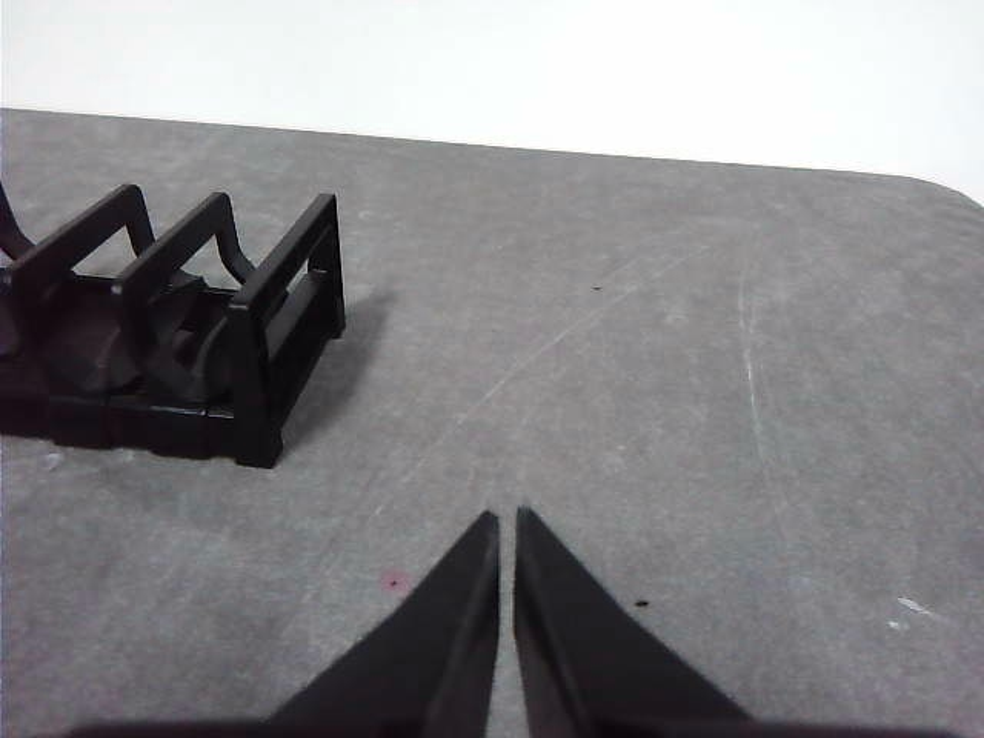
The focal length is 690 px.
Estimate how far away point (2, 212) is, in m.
0.35
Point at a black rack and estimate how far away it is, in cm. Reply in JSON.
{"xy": [156, 360], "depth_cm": 28.1}
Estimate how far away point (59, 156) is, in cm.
57.9
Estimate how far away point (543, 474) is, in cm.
30.2
